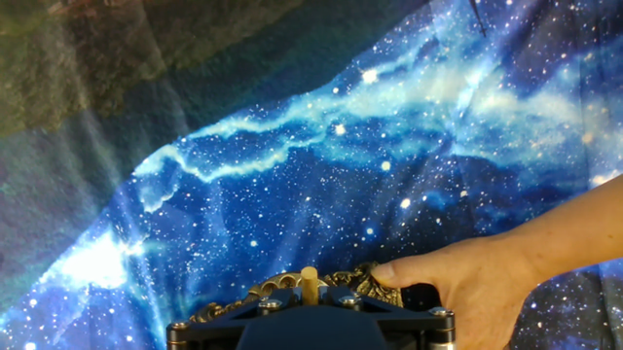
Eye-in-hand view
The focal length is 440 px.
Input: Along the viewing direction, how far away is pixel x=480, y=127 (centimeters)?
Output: It's roughly 37.6 cm from the lens.
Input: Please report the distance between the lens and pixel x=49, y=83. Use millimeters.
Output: Depth: 337 mm.
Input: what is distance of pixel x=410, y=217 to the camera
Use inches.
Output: It's 15.4 in away.
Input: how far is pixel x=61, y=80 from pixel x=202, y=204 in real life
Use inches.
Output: Around 5.6 in, point to point.
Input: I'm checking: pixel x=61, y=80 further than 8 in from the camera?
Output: Yep.
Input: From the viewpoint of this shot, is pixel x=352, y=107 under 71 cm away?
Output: Yep.
